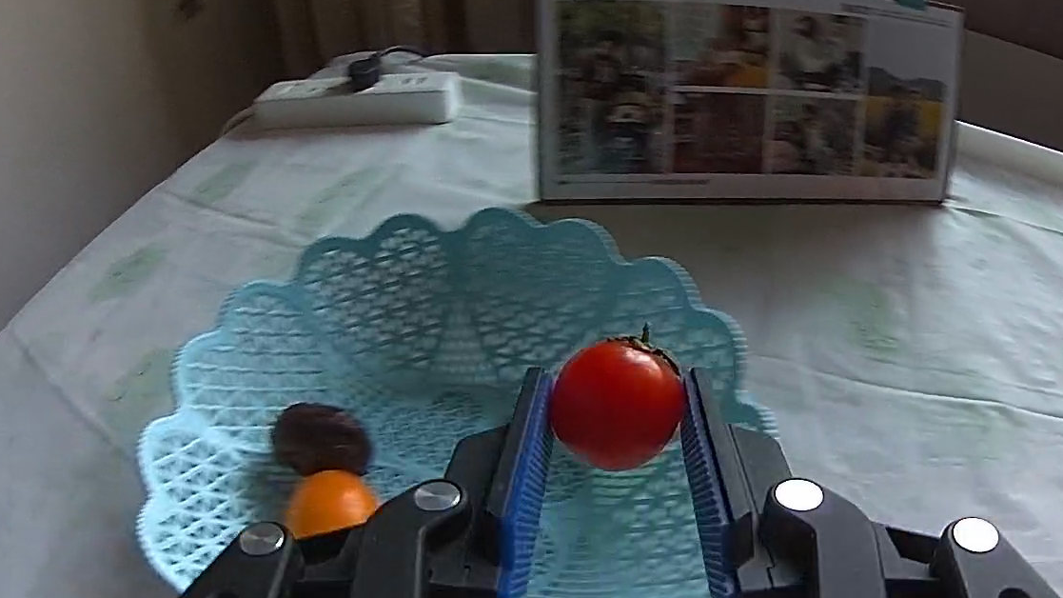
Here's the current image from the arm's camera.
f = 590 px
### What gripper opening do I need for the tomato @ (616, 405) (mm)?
28mm

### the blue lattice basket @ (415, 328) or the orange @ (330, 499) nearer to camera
The orange

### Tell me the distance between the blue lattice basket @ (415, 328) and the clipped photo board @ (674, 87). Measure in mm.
207mm

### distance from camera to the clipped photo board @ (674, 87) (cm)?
34.8cm

